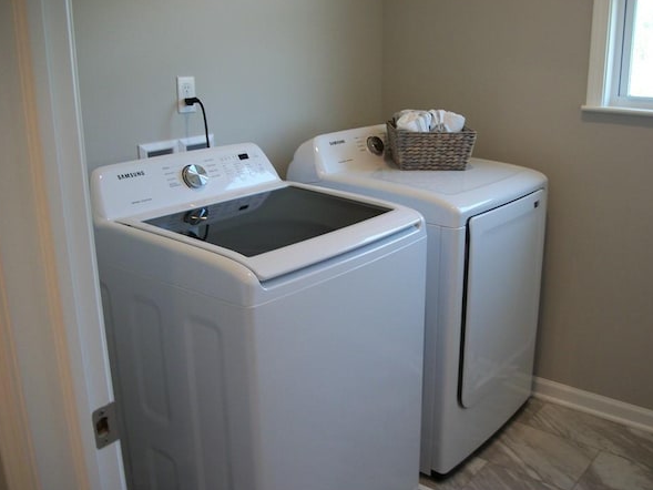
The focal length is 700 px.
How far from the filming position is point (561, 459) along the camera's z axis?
7.81ft

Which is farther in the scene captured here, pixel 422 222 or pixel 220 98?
pixel 220 98

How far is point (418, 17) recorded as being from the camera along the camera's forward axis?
271 cm

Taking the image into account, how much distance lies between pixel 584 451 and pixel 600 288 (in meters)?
0.57

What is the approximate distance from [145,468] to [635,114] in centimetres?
185

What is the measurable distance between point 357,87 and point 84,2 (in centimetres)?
121

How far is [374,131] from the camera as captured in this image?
8.27ft

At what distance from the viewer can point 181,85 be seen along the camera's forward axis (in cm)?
214

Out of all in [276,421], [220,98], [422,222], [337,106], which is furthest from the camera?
[337,106]

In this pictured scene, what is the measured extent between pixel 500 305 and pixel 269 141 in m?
0.96

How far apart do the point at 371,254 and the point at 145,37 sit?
0.94 meters

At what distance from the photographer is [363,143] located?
245 cm

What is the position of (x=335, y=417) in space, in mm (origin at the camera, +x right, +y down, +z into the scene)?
(21, 414, 1683)

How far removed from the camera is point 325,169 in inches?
90.2

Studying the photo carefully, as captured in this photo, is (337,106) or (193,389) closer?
(193,389)

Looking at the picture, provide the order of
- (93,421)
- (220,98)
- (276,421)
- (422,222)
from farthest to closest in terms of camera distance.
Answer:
(220,98) > (422,222) > (276,421) > (93,421)

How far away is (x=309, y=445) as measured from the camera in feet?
5.35

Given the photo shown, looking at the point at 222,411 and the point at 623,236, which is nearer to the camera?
the point at 222,411

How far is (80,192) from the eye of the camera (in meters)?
0.81

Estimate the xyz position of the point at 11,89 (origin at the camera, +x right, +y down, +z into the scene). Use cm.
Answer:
(-33, -16, 73)

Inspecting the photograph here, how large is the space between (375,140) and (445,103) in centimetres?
42

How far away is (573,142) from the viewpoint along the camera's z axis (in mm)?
2454

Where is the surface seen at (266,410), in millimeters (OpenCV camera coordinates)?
(-128, 353, 1495)
